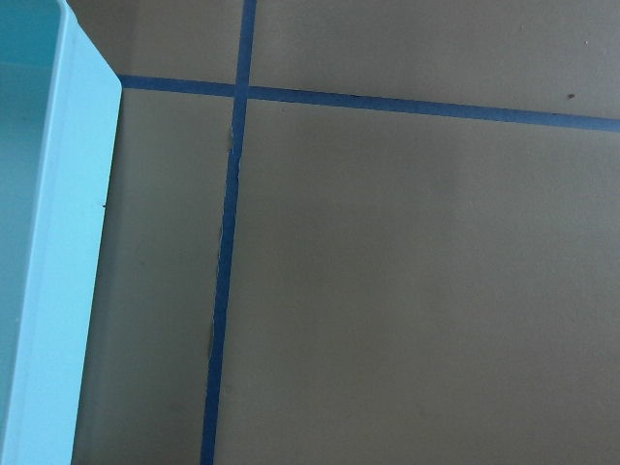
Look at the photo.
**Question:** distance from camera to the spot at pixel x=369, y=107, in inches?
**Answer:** Maybe 13.9 in.

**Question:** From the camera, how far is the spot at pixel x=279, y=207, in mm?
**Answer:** 347 mm, roughly.

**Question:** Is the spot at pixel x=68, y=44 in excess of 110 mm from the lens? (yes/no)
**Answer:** Yes.

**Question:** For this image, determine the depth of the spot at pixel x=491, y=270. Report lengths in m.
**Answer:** It's about 0.349 m away.

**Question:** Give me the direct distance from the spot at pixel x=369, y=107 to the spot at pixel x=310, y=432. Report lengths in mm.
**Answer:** Around 255 mm, point to point.

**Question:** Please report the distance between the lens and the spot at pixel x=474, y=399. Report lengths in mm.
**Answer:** The camera is 344 mm from the spot at pixel x=474, y=399.

